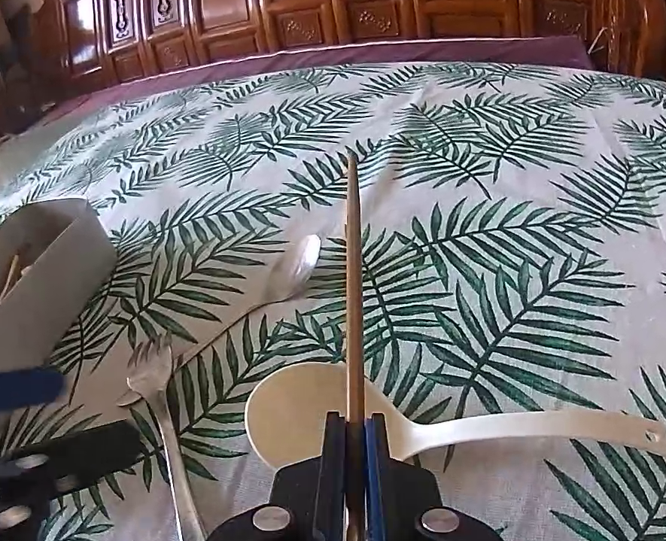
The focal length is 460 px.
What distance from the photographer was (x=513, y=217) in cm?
27.3

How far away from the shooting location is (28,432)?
21.8 cm

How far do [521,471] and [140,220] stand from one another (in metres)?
0.339

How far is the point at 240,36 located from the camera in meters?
1.264

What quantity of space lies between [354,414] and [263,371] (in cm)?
10.3

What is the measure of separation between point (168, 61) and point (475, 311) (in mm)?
1521

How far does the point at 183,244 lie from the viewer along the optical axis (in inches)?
12.56

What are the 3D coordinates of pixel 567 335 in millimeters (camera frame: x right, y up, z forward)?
(111, -29, 200)

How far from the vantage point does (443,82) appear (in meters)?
0.474

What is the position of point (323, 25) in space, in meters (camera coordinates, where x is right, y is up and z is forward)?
(-0.031, 0.681, 1.157)

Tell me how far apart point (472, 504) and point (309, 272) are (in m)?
0.156

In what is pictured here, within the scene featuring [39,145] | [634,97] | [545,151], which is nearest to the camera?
[545,151]

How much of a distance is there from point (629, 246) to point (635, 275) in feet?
0.086

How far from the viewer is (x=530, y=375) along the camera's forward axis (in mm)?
188

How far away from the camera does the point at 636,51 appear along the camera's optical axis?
506mm

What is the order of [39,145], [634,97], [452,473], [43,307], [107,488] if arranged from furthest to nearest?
[39,145] → [634,97] → [43,307] → [107,488] → [452,473]

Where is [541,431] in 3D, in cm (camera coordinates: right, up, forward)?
(7.4, -5.6, 14.6)

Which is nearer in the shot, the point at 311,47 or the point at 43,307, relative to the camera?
the point at 43,307

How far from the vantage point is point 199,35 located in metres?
1.310

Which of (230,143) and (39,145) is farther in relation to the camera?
(39,145)

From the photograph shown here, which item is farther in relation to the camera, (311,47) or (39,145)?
(311,47)

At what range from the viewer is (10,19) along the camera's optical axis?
150.6 cm

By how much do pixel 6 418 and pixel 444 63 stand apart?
572 mm
